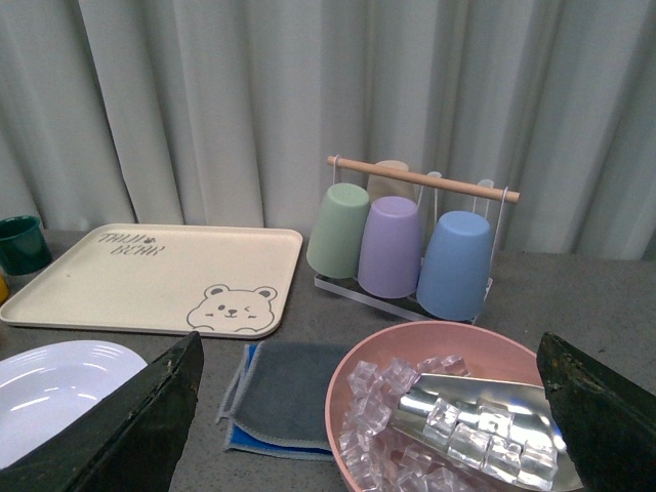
what is distance of the spot at pixel <138, 375> to the camera
Reply in plain English.
=> Looks like 8.2cm.
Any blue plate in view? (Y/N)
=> N.
Distance from the spot at pixel <343, 316> to the spot at pixel <104, 339>? Reply in plain English.
=> Roughly 30.6cm in a straight line.
Are the camera and the plate located at <51, 394> more than 60cm apart? (Y/N)
=> N.
